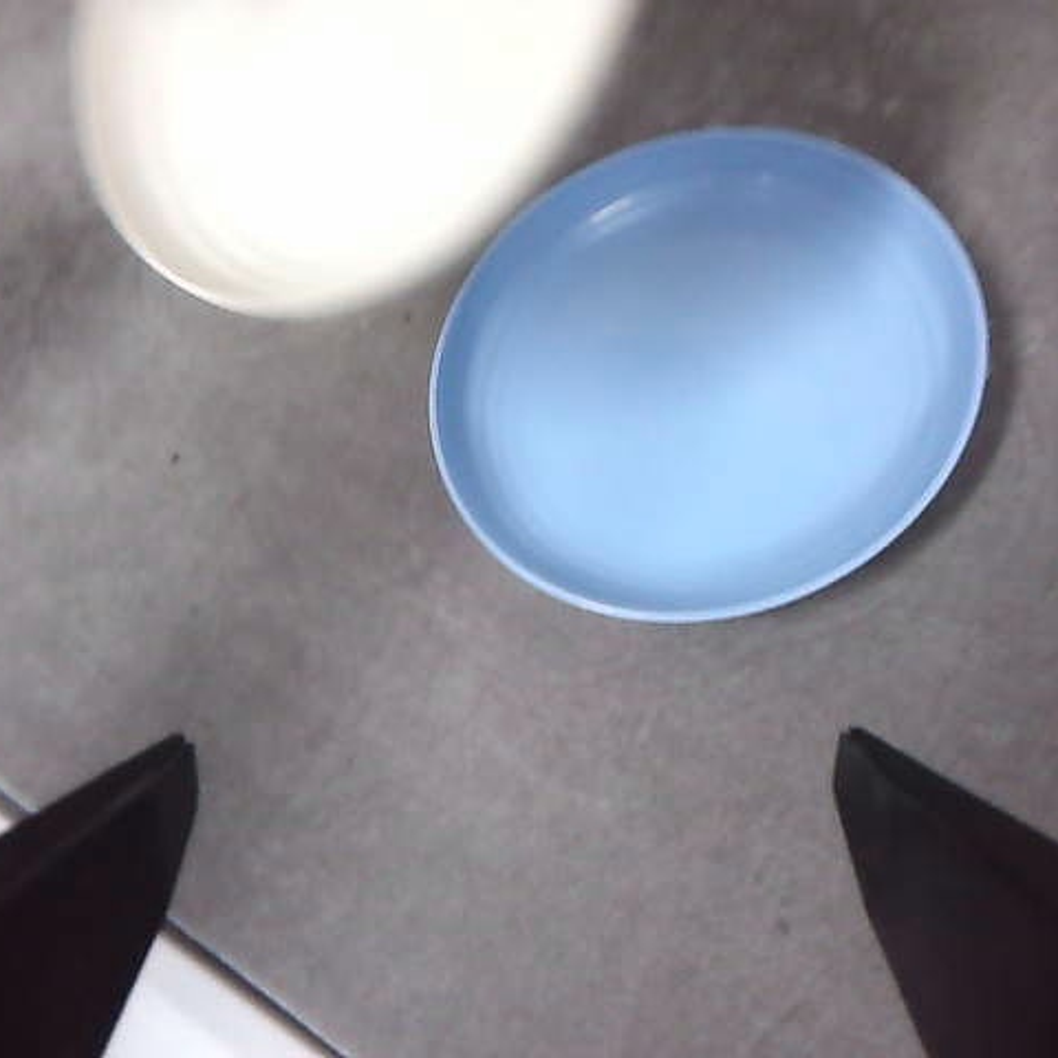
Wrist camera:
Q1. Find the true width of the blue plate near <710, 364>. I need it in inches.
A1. 7.8

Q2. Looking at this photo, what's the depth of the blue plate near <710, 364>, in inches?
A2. 15.1

